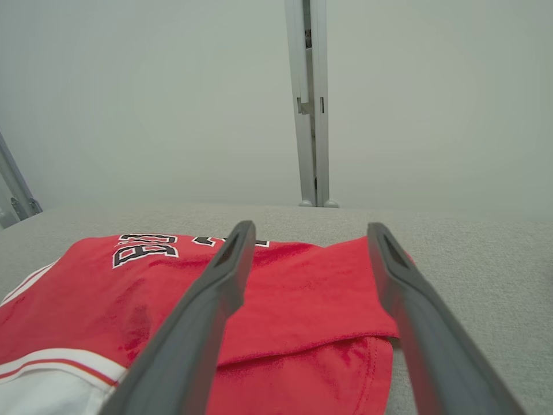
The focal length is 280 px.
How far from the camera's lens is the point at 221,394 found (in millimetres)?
193

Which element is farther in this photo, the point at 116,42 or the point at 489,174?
the point at 116,42

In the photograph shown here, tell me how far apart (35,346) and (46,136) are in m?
0.906

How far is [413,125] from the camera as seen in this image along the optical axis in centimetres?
61.6

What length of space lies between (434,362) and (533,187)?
787mm

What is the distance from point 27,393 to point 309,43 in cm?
68.6

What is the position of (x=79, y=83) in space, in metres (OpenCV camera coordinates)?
(-0.533, -0.336, 0.796)

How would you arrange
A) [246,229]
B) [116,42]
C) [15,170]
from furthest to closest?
1. [15,170]
2. [116,42]
3. [246,229]

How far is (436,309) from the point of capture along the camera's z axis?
0.067m

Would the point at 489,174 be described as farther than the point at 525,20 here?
Yes

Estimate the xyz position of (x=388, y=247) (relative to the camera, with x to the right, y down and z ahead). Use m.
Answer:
(0.037, 0.013, 0.090)

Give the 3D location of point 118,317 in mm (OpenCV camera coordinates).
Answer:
(-127, 89, 237)

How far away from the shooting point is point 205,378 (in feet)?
0.216

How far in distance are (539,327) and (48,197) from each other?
4.312 ft

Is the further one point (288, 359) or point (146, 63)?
point (146, 63)

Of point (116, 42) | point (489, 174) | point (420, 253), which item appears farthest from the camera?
point (116, 42)

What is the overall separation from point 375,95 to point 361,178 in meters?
0.200

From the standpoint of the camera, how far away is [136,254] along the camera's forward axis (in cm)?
27.1

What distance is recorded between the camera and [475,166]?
61.7 cm

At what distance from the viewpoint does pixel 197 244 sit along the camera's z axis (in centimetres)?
29.3

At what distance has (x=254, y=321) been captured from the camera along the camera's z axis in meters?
0.226

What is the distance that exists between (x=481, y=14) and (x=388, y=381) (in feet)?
2.160

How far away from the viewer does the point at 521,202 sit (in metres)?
0.623
